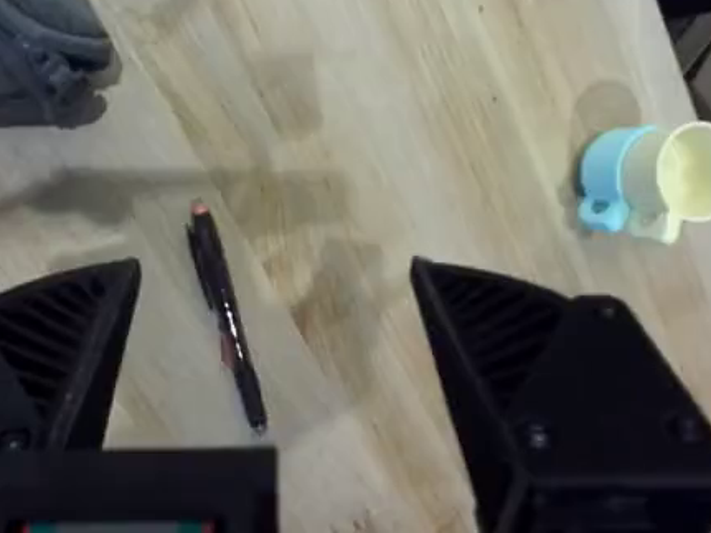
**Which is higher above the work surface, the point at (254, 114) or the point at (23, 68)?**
the point at (23, 68)

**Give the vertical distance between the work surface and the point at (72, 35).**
around 68 mm

